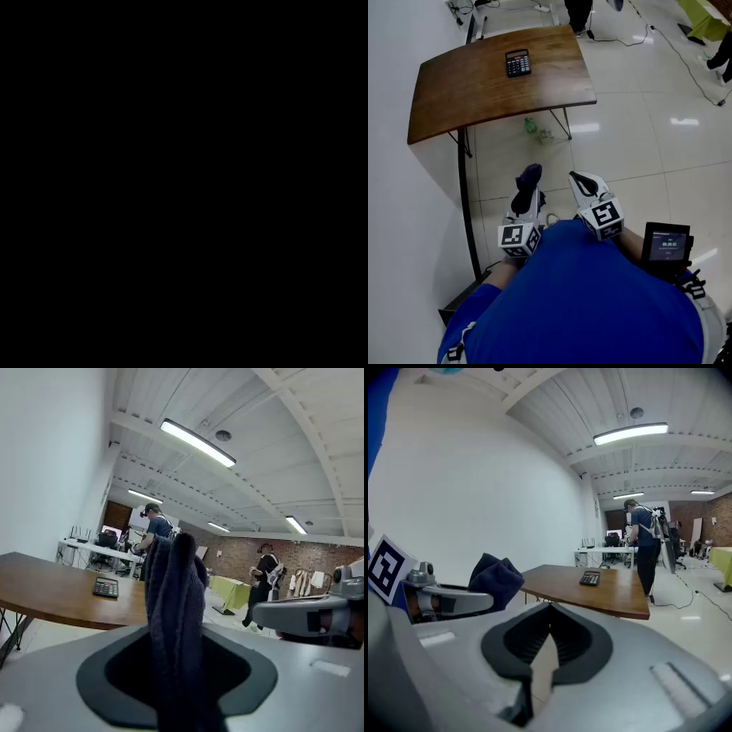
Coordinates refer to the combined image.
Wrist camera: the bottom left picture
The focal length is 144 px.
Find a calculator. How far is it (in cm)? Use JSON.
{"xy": [105, 587], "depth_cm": 62.3}
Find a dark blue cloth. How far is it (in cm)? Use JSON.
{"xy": [176, 618], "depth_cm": 8.4}
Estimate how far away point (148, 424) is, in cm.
165.9
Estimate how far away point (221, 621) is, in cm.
230.8
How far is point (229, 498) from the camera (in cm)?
349.8
